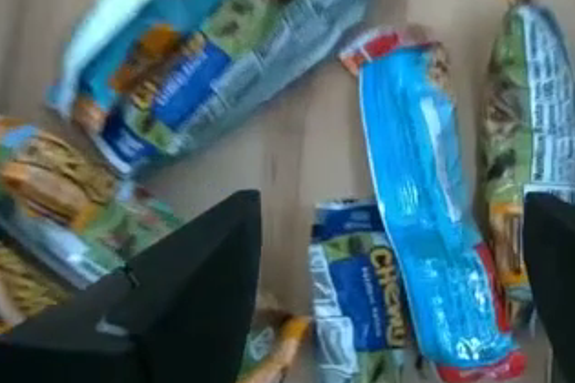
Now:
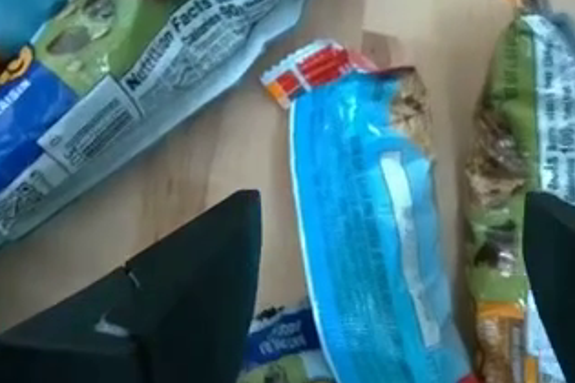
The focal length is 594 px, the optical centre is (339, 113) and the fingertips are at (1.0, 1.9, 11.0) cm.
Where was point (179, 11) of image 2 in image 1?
[288, 10]
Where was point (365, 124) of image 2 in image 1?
[410, 82]
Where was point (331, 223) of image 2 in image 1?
[388, 143]
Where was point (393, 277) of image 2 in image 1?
[429, 177]
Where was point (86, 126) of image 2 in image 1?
[237, 81]
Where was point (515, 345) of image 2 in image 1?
[514, 230]
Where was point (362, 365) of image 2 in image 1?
[411, 236]
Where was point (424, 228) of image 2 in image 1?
[449, 147]
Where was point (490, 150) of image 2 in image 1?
[497, 101]
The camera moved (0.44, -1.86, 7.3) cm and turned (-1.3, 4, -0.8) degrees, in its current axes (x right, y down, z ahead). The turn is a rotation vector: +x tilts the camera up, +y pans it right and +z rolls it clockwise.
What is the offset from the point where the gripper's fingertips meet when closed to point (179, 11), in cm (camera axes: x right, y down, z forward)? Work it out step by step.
In image 1: (288, 10)
Lens distortion: small
Corrected for the turn = (288, 10) rotated by (1.3, -4, 0.8) degrees = (247, -6)
Disparity in x = 247 - 179 = 68 px
Pixels from centre = 247 - 339 = -92 px
Depth = (focal length * move right - pixels from centre * move ahead) / disparity = (594 * 0.44 - (-92) * 7.3) / 68 = (261.36 - (-671.6)) / 68 = 932.96 / 68 = 13.7 cm
Right of the camera = (x - centre x) * depth / focal length = (179 - 339) * 13.7 / 594 = -3.7 cm
Down from the camera = (y - centre y) * depth / focal length = (11 - 113) * 13.7 / 594 = -2.4 cm
From the fingertips = (right, down, depth) - fingertips = (-3.7, -2.4, 13.7) - (1.0, 1.9, 11.0) = (-4.7, -4.3, 2.7) cm
Would the fingertips close on that exact spot? no
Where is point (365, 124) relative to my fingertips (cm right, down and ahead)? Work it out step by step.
In image 1: (410, 82)
Lens distortion: small
Corrected for the turn = (410, 82) rotated by (1.3, -4, 0.8) degrees = (369, 69)
Disparity in y = 69 - 124 = -55 px
Pixels from centre = 69 - 113 = -44 px
Depth = (focal length * move down - pixels from centre * move ahead) / disparity = (594 * (-1.86) - (-44) * 7.3) / (-55) = (-1104.84 - (-321.2)) / (-55) = -783.64 / (-55) = 14.2 cm
Right of the camera = (x - centre x) * depth / focal length = (365 - 339) * 14.2 / 594 = 0.6 cm
Down from the camera = (y - centre y) * depth / focal length = (124 - 113) * 14.2 / 594 = 0.3 cm
From the fingertips = (right, down, depth) - fingertips = (0.6, 0.3, 14.2) - (1.0, 1.9, 11.0) = (-0.4, -1.6, 3.2) cm
Would the fingertips close on that exact spot? no
